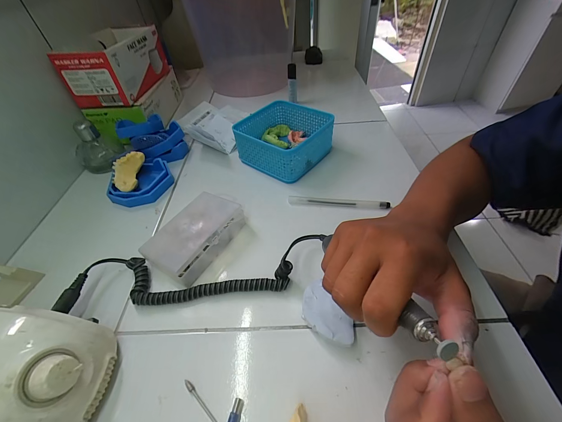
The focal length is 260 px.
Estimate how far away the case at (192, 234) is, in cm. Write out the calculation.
Edge pixels: (228, 199), (162, 272)
Real size: about 12.5 cm
Apparent size = sqrt((228 - 162)^2 + (272 - 199)^2) = 98 px
Depth = focal length * real size / apparent size = 260 * 12.5 / 98 = 33.2 cm
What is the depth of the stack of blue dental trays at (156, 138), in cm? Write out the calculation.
Edge pixels: (116, 133), (184, 133)
Real size: about 12.4 cm
Apparent size = 184 - 116 = 68 px
Depth = focal length * real size / apparent size = 260 * 12.4 / 68 = 47.4 cm
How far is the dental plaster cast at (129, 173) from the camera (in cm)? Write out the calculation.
Edge pixels: (129, 152), (129, 192)
Real size: about 6.2 cm
Apparent size = 192 - 152 = 40 px
Depth = focal length * real size / apparent size = 260 * 6.2 / 40 = 40.3 cm
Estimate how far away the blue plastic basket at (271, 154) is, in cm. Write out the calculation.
Edge pixels: (233, 133), (333, 133)
Real size: about 17.3 cm
Apparent size = 333 - 233 = 100 px
Depth = focal length * real size / apparent size = 260 * 17.3 / 100 = 45.0 cm
